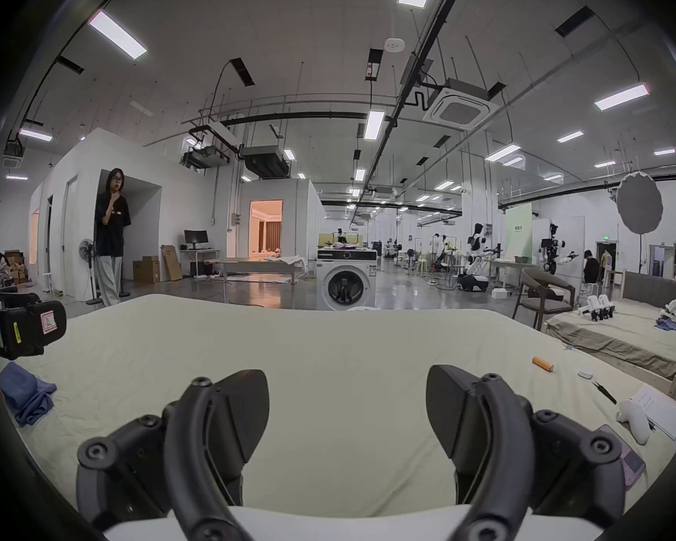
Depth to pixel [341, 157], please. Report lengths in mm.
8360
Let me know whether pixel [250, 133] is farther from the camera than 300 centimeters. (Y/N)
Y
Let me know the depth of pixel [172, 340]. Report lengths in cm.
57.1
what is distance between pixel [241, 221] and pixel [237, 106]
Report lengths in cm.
374.7
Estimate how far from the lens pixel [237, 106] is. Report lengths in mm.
5064
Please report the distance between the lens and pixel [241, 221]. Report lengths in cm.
685.9
